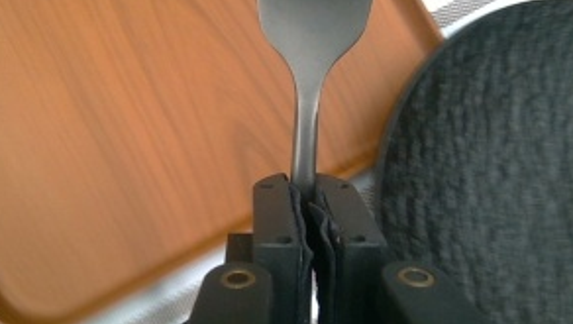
The camera is separated from the silver metal utensil at 316,6 by 101 millimetres.
Seen from the camera, the spot at pixel 344,4 lies at a depth of 101 millimetres.
From the lens, the spot at pixel 112,319 is about 205 millimetres away.
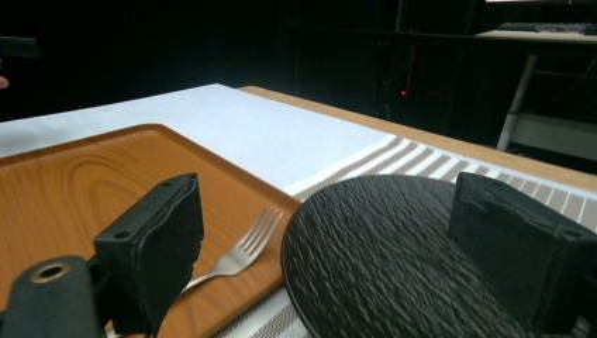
The camera is separated from the spot at pixel 497,107 by 1541 millimetres.
Seen from the camera, the plate at 380,247 lies at a depth of 225 millimetres.
From the lens, the spot at pixel 480,254 is about 81 millimetres away.
